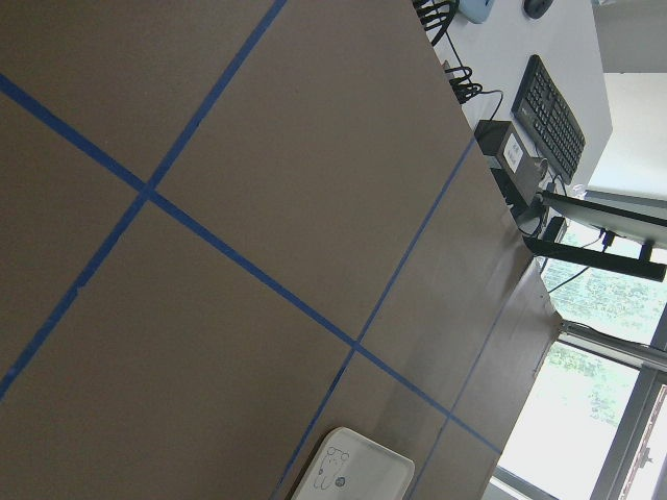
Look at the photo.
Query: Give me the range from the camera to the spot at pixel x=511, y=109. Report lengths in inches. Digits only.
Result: 41.6
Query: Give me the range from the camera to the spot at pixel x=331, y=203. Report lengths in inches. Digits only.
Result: 24.0
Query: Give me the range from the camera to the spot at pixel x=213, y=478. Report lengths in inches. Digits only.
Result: 22.8
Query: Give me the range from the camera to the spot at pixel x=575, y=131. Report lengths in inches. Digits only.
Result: 51.9
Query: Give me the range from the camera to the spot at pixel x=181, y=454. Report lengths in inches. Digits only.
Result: 21.2
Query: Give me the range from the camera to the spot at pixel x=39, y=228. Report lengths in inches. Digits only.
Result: 15.2
